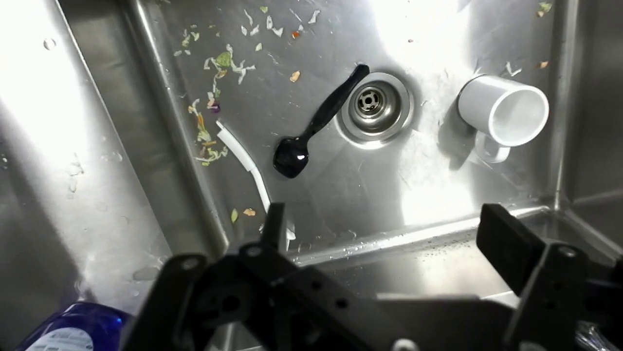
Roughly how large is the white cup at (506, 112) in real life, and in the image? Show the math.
Actual size ≈ 11.6 cm
Edges: (490, 75), (520, 145)
Apparent size = sqrt((520 - 490)^2 + (145 - 75)^2) = 76 px
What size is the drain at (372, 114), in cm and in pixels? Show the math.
Actual size ≈ 12.1 cm
Edges: (349, 138), (403, 84)
Apparent size = sqrt((403 - 349)^2 + (138 - 84)^2) = 76 px
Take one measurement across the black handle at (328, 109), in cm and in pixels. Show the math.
Actual size ≈ 15.0 cm
Edges: (303, 139), (365, 65)
Apparent size = sqrt((365 - 303)^2 + (139 - 65)^2) = 97 px
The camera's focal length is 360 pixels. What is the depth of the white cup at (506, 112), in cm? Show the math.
Distance = focal length * actual size / apparent size = 360 * 11.6 / 76 = 54.9 cm
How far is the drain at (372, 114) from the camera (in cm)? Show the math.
Distance = focal length * actual size / apparent size = 360 * 12.1 / 76 = 57.3 cm
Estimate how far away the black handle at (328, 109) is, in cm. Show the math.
Distance = focal length * actual size / apparent size = 360 * 15.0 / 97 = 55.7 cm
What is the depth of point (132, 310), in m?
0.47
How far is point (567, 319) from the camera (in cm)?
7.8
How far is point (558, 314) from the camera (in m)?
0.08
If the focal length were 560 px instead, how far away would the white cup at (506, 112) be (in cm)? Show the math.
Distance = focal length * actual size / apparent size = 560 * 11.6 / 76 = 85.5 cm
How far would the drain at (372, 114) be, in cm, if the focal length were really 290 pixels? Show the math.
Distance = focal length * actual size / apparent size = 290 * 12.1 / 76 = 46.2 cm
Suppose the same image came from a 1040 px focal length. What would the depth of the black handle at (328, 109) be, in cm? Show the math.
Distance = focal length * actual size / apparent size = 1040 * 15.0 / 97 = 160.8 cm
